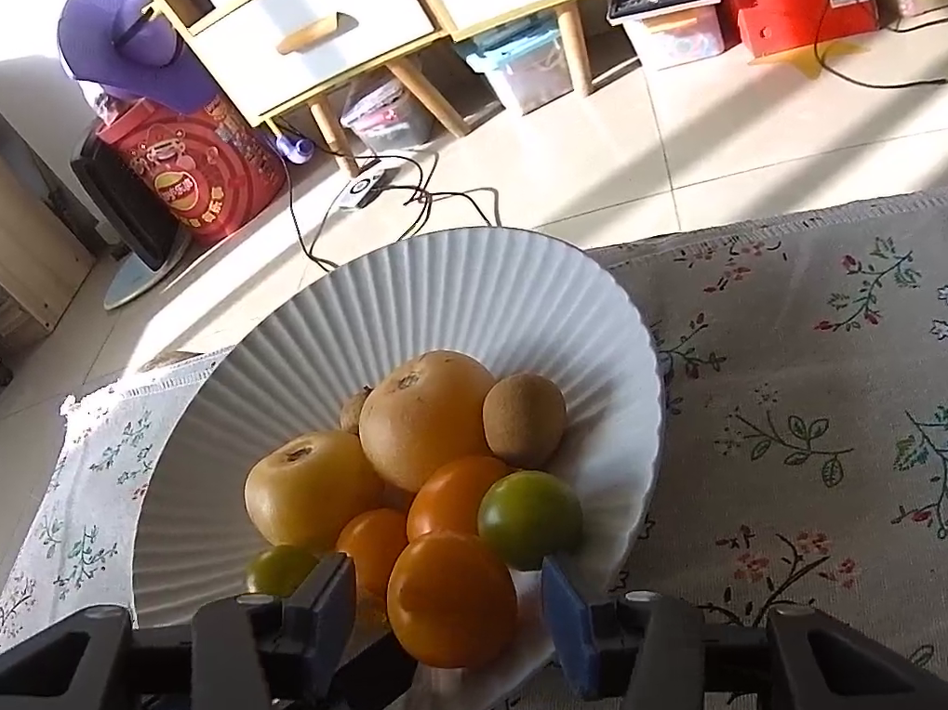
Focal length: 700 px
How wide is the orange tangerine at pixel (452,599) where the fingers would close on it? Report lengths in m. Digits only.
0.03
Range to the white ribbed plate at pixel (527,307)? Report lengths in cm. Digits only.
24
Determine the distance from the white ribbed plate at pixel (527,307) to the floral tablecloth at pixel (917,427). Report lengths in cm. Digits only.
14
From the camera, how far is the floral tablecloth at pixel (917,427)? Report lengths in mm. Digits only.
173
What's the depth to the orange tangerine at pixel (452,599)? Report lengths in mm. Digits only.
154
